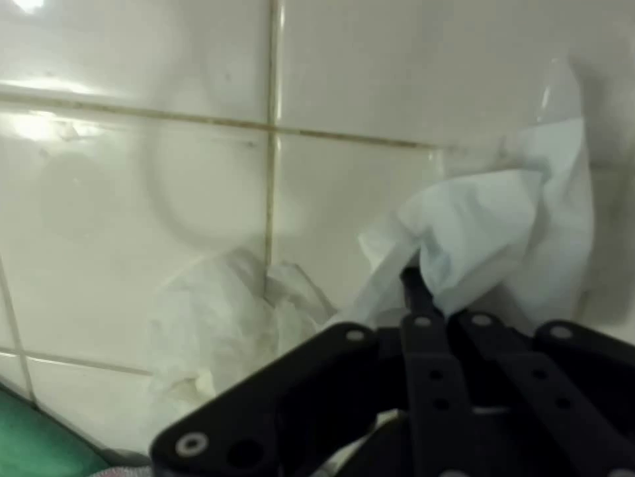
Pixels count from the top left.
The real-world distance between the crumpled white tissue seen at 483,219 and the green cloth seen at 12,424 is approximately 22.3 centimeters.
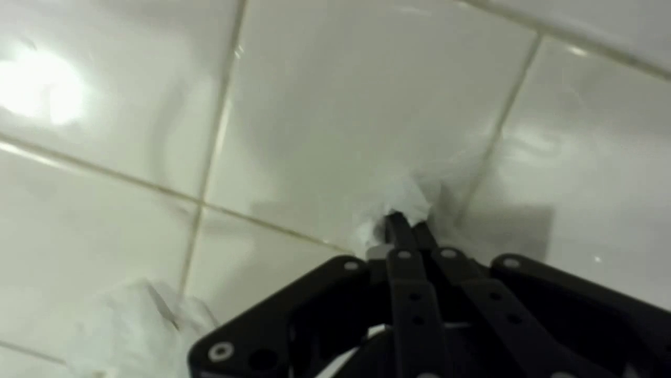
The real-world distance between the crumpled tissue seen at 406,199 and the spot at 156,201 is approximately 11.2 centimeters.
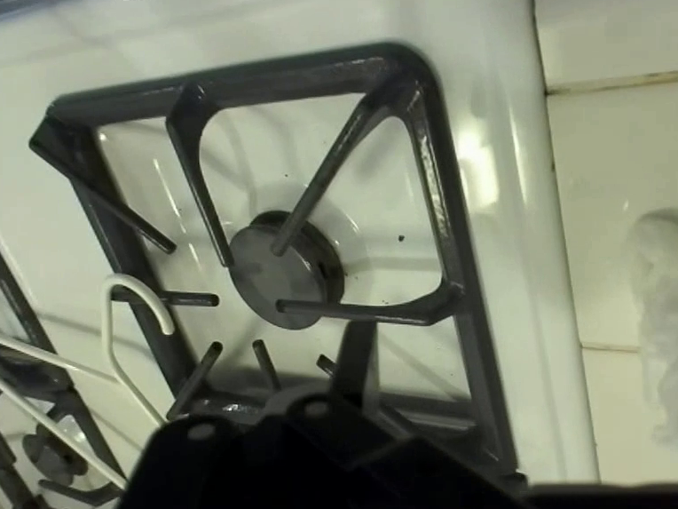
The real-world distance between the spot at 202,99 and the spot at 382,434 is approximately 26.6 centimeters.
